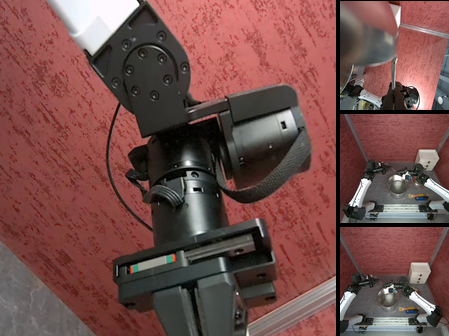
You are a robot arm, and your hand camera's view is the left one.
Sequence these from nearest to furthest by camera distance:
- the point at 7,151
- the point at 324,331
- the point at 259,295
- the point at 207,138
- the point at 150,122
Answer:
1. the point at 259,295
2. the point at 150,122
3. the point at 207,138
4. the point at 7,151
5. the point at 324,331

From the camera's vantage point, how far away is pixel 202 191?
0.228 meters

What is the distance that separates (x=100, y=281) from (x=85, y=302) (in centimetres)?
7.0

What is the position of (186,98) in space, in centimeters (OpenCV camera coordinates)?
(1.3, -4.6, 24.3)

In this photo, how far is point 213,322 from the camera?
170 millimetres

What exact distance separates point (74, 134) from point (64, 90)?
0.074 m

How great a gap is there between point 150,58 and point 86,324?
2.350 feet

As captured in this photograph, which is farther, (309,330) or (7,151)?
(309,330)

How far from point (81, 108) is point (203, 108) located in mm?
418

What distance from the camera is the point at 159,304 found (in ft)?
0.591

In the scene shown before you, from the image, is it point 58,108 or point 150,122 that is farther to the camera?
point 58,108

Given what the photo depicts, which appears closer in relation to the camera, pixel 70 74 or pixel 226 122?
pixel 226 122

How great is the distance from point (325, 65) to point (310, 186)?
21.5cm

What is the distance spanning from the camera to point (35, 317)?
0.596 metres

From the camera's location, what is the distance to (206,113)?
0.240m

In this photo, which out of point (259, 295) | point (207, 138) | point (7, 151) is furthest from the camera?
point (7, 151)

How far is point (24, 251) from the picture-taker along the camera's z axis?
27.85 inches

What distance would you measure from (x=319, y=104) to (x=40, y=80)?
50.4 cm

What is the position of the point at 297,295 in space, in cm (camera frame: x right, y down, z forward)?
(30.1, 27.7, 75.3)

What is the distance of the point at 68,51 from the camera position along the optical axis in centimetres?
57.9

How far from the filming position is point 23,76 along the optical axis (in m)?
0.591

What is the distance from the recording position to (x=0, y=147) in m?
0.633

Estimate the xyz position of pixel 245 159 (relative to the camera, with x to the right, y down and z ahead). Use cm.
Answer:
(5.8, -0.5, 24.8)
